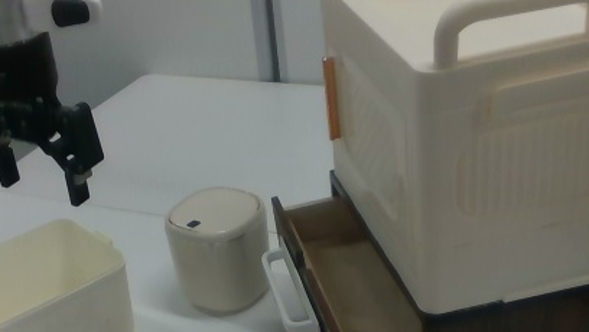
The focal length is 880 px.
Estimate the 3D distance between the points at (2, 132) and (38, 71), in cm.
8.6
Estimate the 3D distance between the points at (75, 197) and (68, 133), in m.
0.073
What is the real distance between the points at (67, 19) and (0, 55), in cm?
6.6
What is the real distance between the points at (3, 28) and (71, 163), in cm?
13.9
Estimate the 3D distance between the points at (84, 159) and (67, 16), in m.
0.127
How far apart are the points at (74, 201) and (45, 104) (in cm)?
9.9
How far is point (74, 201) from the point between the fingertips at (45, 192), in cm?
4.9
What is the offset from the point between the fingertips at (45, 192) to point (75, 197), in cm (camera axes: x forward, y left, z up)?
-3.5, -3.7, -0.8
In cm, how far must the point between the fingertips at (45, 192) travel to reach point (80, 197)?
5.4
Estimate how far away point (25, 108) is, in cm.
81.2
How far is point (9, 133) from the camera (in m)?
0.843
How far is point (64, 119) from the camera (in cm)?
78.9
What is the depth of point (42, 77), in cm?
78.7
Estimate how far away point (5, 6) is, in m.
0.731
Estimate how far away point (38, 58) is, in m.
0.777
